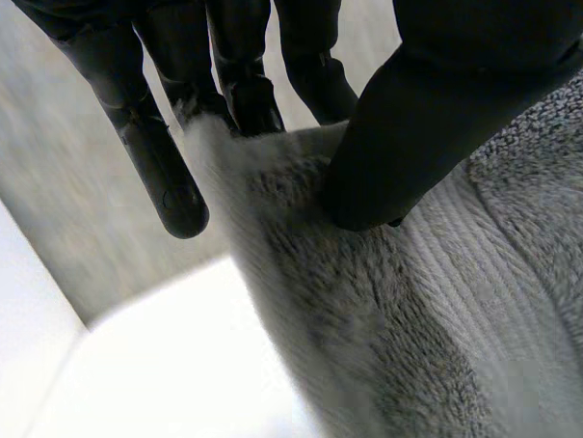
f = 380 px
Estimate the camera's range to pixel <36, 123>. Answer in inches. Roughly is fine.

23 inches

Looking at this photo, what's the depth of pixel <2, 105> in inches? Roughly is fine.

22 inches

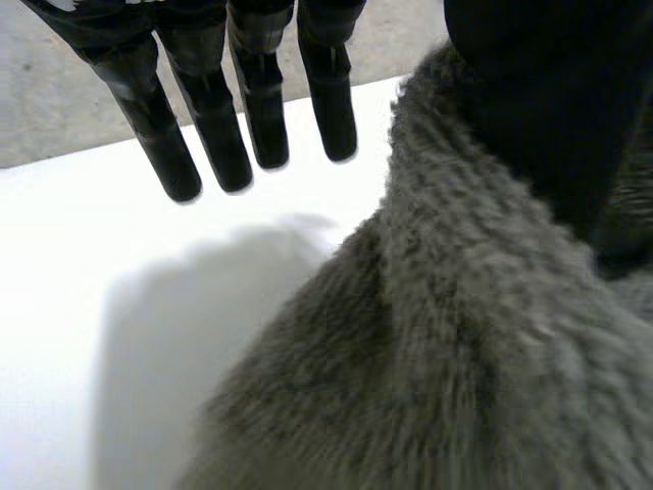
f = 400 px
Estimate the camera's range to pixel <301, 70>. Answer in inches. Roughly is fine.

23 inches

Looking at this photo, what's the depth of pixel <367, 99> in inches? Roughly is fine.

24 inches

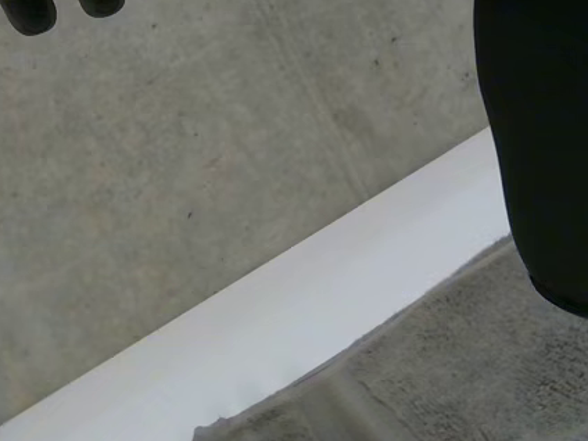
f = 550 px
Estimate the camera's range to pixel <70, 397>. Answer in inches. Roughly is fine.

23 inches

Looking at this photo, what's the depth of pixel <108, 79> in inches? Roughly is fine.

24 inches

